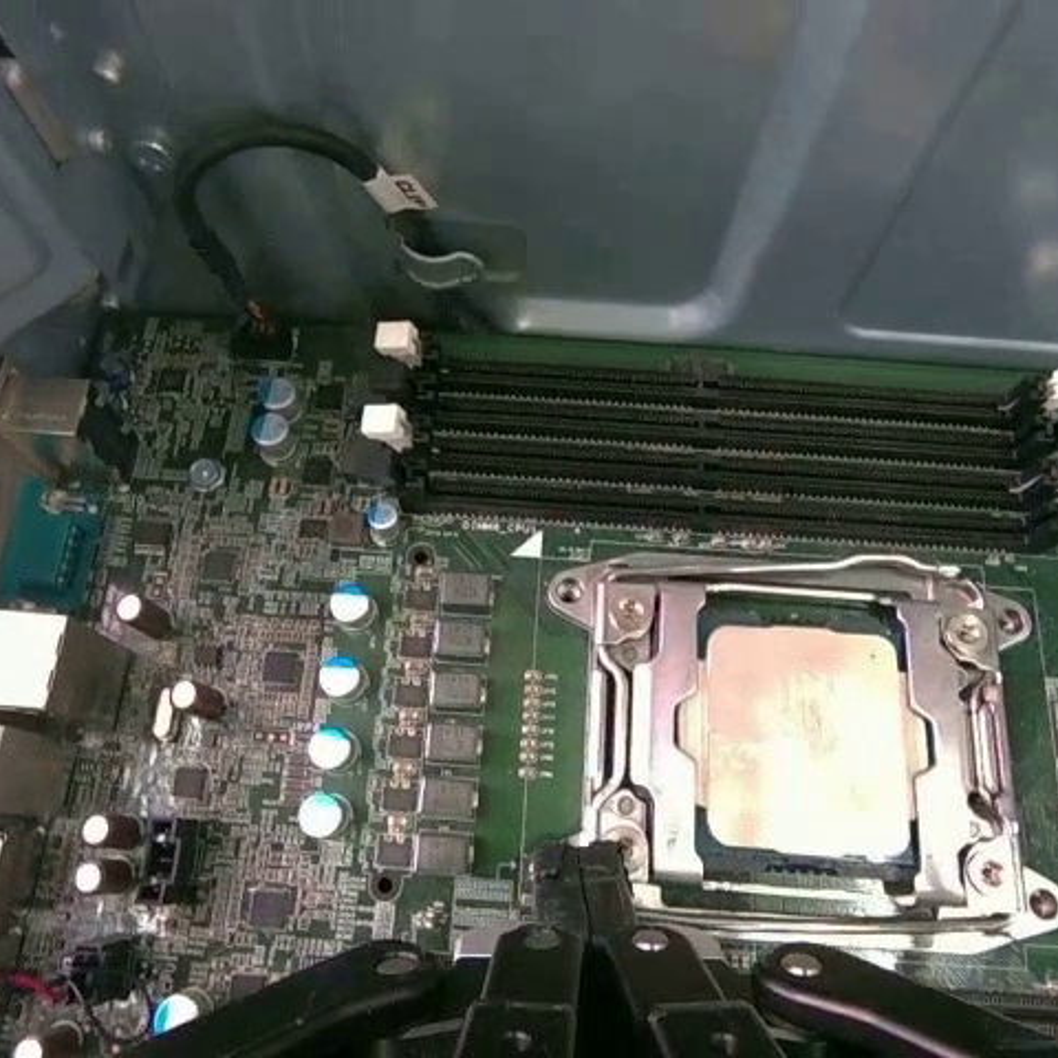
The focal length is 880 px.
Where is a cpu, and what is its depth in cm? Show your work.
Location: (803, 739)
Edge pixels: (679, 743), (909, 743)
Size in pixels = 909 − 679 = 230 px
Physical size ≈ 4.4 cm
Distance = focal length × physical size ÷ size in pixels = 880 × 4.4 ÷ 230 = 16.8 cm
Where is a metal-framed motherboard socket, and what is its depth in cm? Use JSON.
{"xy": [635, 730], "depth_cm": 17.1}
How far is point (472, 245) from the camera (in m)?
0.185
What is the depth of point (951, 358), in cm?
20.5
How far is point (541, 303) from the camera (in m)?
0.204
